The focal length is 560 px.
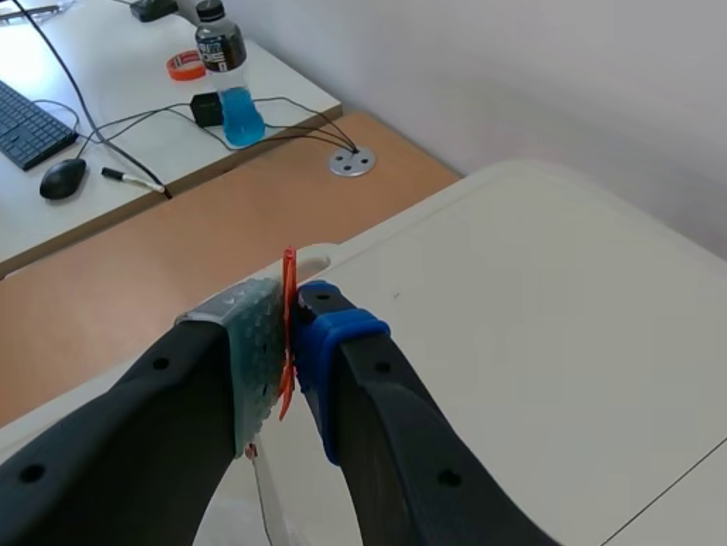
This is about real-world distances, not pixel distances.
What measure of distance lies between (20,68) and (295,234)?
901 millimetres

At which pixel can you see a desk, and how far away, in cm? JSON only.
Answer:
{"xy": [24, 236], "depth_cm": 82.7}

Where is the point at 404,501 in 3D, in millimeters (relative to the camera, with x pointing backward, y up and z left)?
(-62, -26, -5)

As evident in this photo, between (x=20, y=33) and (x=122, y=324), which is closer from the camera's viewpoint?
(x=122, y=324)

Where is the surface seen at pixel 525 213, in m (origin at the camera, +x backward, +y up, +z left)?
(-0.465, 0.049, -0.133)

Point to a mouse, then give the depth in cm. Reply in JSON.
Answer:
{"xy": [63, 180], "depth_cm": 88.6}

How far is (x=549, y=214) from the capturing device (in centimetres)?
46.2

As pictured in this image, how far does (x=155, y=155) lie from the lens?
941 mm

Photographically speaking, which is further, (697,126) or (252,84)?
(252,84)

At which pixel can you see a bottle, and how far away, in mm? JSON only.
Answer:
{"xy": [228, 71], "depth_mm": 857}

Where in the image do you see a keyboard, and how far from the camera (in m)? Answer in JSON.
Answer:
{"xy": [16, 121], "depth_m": 1.046}

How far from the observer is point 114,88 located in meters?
1.116

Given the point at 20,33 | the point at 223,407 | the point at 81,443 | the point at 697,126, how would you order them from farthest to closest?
the point at 20,33, the point at 697,126, the point at 223,407, the point at 81,443

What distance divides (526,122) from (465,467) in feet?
2.263

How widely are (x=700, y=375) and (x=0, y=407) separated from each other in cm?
70.9

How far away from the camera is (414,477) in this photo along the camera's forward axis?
0.213 ft

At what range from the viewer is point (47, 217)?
0.852m

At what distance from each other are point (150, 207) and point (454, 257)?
1.970 feet

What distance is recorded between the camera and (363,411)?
0.279ft

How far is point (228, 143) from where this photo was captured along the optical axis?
3.090 feet

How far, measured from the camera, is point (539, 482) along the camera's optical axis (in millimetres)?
317
